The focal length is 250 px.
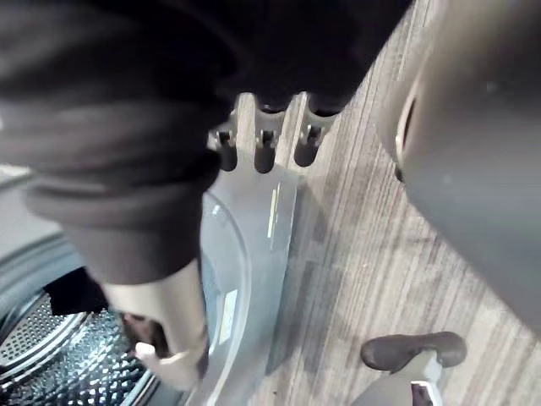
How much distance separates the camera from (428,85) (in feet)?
0.321

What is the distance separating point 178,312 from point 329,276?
0.566 m

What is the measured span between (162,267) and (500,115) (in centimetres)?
10.3

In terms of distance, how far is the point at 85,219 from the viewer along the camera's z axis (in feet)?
0.166

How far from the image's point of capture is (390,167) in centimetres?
52.0

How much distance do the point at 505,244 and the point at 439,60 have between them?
6.8 centimetres

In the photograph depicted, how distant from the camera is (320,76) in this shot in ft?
0.235

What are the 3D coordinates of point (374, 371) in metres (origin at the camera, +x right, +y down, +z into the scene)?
(0.242, 0.346, 0.548)

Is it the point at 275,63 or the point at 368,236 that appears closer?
the point at 275,63

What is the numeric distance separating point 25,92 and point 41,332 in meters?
0.817

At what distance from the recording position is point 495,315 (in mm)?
445

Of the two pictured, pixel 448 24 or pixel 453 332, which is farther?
pixel 453 332

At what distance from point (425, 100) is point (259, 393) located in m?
0.821

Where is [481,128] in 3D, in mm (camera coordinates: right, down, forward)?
(69, -26, 80)

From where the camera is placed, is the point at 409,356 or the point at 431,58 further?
the point at 409,356

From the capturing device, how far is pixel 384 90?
1.714 feet

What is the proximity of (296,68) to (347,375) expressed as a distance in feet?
2.238

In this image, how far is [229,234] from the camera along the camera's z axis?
379 mm

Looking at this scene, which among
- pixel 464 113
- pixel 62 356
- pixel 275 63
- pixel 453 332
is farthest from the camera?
pixel 62 356

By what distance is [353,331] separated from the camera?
0.567 meters

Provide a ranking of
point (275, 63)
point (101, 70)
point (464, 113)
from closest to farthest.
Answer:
point (101, 70) → point (275, 63) → point (464, 113)

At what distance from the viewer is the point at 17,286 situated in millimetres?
182

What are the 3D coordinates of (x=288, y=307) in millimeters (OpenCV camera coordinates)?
(65, 244, 649)
